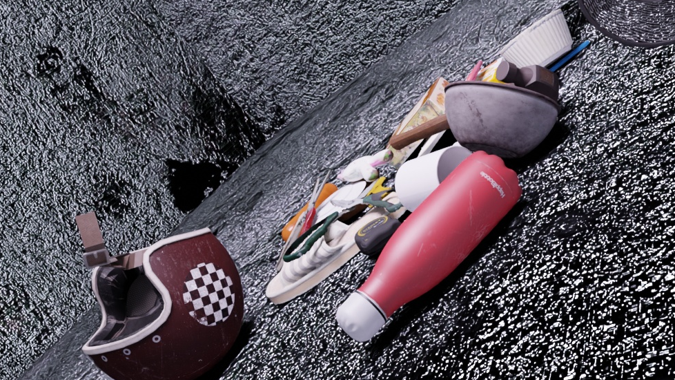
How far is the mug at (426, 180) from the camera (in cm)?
82.1
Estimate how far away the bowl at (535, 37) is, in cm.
102.2
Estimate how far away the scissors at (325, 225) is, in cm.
90.6
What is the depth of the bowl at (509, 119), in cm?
78.5
